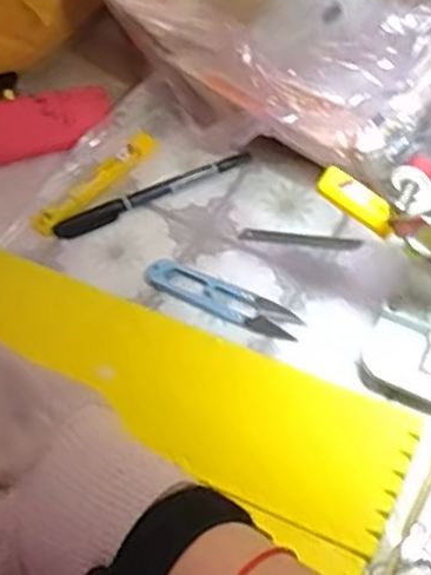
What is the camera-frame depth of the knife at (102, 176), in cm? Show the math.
Opposite edges: (36, 230), (152, 137)
Real size parallel to the image plane: about 10.0 cm
Size in the image = sqrt((152 - 36)^2 + (230 - 137)^2) = 149 px
Focal length: about 810 px
Distance = focal length * real size / size in the image = 810 * 10.0 / 149 = 54.4 cm
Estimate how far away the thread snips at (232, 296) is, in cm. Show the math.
Opposite edges: (144, 273), (295, 338)
Real size parallel to the image plane: about 10.1 cm
Size in the image = sqrt((295 - 144)^2 + (338 - 273)^2) = 164 px
Distance = focal length * real size / size in the image = 810 * 10.1 / 164 = 49.9 cm
